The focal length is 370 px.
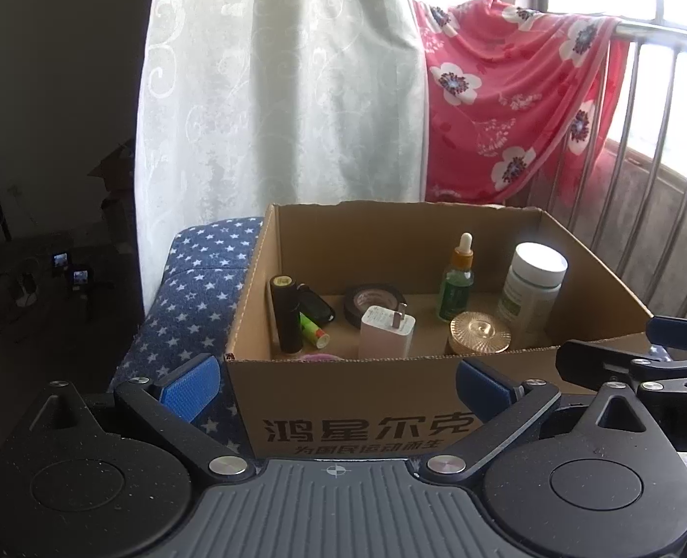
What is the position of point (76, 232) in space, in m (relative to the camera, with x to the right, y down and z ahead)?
(-1.354, -0.228, 1.510)

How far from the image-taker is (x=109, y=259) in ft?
4.268

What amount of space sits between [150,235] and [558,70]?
4.234 ft

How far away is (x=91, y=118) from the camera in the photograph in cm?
129.1

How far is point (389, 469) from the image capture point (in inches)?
2.42

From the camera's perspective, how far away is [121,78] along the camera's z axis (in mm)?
1241

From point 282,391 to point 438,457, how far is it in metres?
0.137

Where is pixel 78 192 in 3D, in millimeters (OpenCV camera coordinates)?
(-1307, -423, 1445)

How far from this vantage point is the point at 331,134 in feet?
3.346

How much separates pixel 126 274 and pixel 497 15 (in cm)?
182.6

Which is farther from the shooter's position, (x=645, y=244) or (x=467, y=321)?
(x=645, y=244)

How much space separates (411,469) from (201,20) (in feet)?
1.843

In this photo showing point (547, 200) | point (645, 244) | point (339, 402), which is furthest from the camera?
point (547, 200)

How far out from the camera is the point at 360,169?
3.719 ft

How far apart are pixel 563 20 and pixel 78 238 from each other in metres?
2.285

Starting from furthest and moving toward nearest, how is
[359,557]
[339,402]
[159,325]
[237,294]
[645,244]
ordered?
[645,244] → [237,294] → [159,325] → [339,402] → [359,557]

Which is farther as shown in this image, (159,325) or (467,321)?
(159,325)

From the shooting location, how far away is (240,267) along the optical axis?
1.457 ft

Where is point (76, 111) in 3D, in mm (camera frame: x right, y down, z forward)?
(-1240, -773, 1248)

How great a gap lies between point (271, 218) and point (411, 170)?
0.949 meters

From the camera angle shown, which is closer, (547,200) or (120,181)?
(120,181)

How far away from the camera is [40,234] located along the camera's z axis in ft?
4.893

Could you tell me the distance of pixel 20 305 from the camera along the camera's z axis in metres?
1.001
